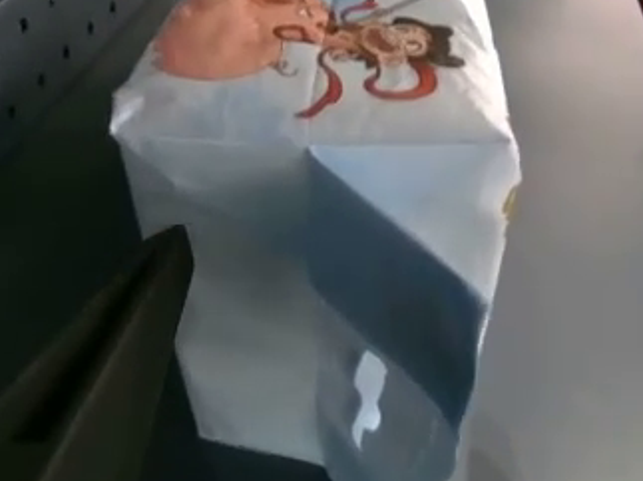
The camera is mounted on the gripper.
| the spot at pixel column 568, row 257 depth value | 0.230 meters |
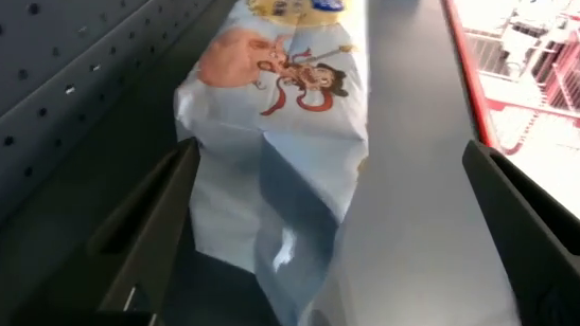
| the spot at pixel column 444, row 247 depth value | 0.207 meters |
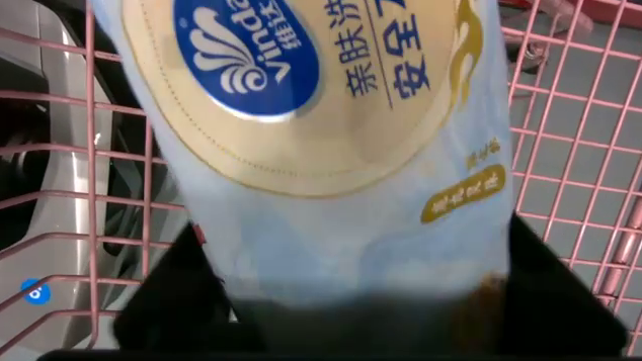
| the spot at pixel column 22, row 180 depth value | 0.581 meters |
